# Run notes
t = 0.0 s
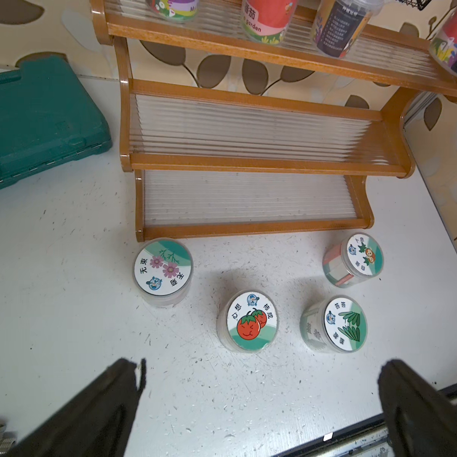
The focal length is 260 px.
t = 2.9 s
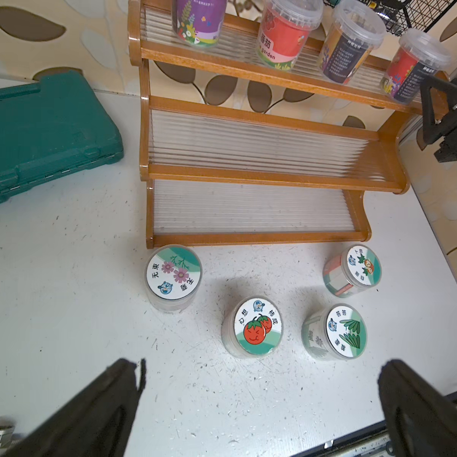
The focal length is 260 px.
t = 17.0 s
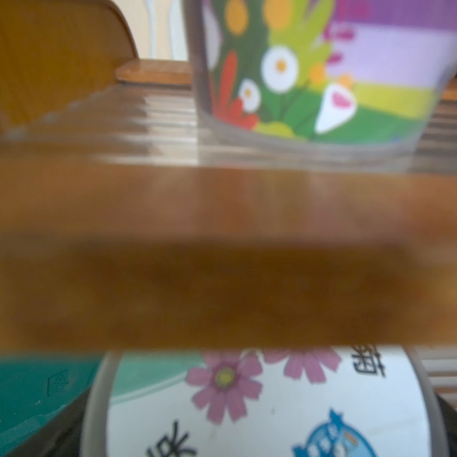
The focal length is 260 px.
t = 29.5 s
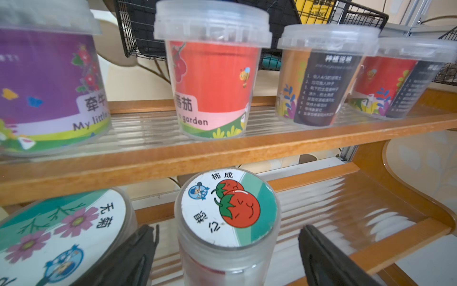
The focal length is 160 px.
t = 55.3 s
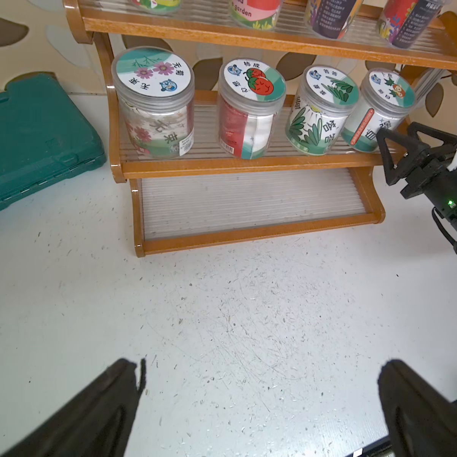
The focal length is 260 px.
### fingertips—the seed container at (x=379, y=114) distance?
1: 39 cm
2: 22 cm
1

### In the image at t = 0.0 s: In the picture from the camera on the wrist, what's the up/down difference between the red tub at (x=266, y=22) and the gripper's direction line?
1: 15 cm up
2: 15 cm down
1

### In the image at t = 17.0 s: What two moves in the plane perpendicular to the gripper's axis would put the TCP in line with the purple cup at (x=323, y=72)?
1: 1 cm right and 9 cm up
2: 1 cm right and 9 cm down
1

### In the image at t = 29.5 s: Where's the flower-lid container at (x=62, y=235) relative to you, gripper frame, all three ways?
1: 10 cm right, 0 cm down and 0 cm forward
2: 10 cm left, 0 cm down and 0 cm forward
2

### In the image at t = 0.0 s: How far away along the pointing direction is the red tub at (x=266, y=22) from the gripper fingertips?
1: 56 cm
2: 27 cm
2

